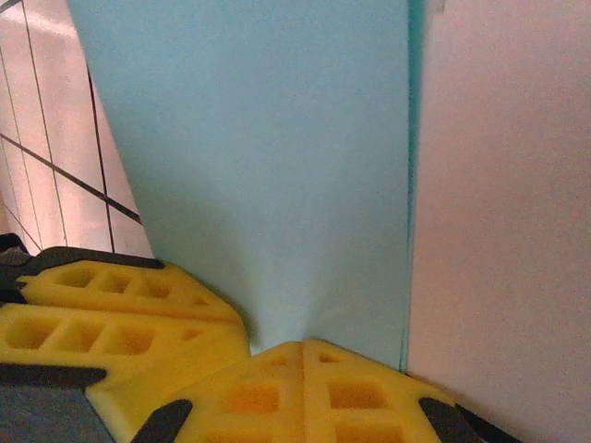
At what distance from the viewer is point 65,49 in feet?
0.46

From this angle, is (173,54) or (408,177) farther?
(173,54)

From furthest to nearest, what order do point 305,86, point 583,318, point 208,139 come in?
point 208,139
point 305,86
point 583,318

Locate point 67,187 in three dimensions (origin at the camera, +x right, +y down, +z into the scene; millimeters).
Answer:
(-117, -19, 187)

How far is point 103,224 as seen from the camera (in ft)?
0.52

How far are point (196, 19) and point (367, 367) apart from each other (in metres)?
0.08

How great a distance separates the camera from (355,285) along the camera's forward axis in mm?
65

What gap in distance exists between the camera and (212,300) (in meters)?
0.10

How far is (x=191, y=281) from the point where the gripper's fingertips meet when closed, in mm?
38

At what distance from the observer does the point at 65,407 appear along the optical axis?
0.07m

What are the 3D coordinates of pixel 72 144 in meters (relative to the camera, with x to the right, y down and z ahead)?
(-0.100, -0.036, 0.162)

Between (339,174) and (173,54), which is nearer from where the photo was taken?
(339,174)

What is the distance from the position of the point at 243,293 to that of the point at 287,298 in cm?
1.6

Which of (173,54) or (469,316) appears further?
(173,54)

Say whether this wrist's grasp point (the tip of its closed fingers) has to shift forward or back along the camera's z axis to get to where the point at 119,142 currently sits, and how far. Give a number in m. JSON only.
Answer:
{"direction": "forward", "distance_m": 0.027}

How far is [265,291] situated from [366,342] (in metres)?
0.03

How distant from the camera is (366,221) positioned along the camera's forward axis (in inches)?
2.36

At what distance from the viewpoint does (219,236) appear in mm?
91

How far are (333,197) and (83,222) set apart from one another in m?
0.16

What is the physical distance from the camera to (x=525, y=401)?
49mm

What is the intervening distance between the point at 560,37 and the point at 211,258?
8.3 centimetres

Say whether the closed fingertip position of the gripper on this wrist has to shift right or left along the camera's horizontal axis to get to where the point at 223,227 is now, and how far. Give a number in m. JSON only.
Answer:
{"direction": "left", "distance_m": 0.020}

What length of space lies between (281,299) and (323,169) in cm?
3.3

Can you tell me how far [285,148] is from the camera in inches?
2.70

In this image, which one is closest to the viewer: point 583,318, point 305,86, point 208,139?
point 583,318

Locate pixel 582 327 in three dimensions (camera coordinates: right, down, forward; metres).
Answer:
(0.033, 0.012, 0.042)

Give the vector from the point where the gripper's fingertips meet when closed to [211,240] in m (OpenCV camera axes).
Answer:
(-0.024, -0.031, 0.002)
